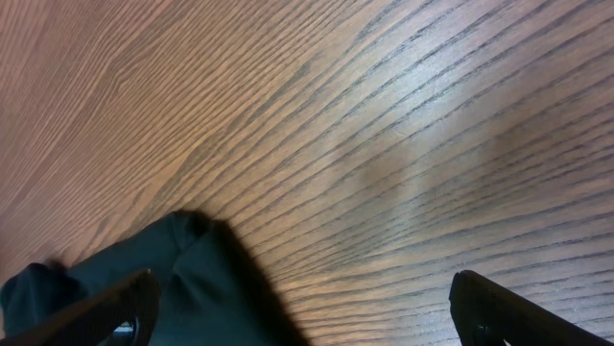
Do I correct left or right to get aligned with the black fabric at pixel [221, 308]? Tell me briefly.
Left!
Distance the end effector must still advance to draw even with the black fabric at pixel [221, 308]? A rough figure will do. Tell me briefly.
Around 9 centimetres forward.
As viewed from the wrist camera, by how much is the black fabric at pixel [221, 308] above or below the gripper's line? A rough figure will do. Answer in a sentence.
Go 11 centimetres down.
